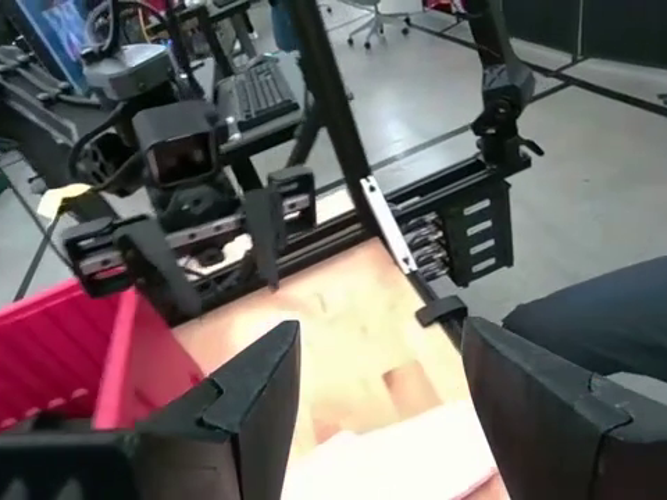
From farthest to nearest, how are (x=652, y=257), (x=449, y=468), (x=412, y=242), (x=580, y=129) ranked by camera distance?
(x=580, y=129)
(x=652, y=257)
(x=412, y=242)
(x=449, y=468)

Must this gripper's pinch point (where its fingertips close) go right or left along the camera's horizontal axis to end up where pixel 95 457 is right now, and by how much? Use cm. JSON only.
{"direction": "left", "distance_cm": 3.0}

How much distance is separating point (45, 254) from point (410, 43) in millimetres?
3466

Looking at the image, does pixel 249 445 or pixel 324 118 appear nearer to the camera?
pixel 249 445

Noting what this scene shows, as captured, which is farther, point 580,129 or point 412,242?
point 580,129

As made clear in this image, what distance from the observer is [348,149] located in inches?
24.77

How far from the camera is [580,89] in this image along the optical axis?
2.544 m

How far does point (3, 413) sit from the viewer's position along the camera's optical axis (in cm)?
54.6

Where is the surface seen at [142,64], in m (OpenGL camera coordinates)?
(-0.140, 0.136, -0.331)

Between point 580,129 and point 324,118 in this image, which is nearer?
point 324,118

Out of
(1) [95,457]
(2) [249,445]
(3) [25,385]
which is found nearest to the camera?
(1) [95,457]

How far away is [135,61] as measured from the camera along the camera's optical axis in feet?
1.093

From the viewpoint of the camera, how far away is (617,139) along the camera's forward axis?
207.9cm

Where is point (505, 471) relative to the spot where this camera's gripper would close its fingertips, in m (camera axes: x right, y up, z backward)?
(0.021, -0.022, 0.025)

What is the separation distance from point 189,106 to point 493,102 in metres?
0.507

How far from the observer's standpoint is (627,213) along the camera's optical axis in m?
1.710

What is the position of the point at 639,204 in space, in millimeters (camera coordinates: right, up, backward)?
(1195, 177, -1727)

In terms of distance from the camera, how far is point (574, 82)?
2.620 metres

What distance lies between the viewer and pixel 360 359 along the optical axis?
55.0 cm

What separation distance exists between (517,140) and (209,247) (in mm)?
562

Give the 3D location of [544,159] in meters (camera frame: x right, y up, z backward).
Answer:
(1.014, 0.439, -2.148)

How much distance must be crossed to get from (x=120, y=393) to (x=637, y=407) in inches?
14.23

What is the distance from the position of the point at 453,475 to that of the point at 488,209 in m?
0.457

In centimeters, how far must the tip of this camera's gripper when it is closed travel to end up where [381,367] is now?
44.1

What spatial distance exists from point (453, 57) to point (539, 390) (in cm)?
389.1

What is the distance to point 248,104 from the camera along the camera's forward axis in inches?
44.76

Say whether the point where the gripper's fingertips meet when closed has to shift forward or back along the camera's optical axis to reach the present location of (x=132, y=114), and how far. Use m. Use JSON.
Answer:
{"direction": "forward", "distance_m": 0.232}
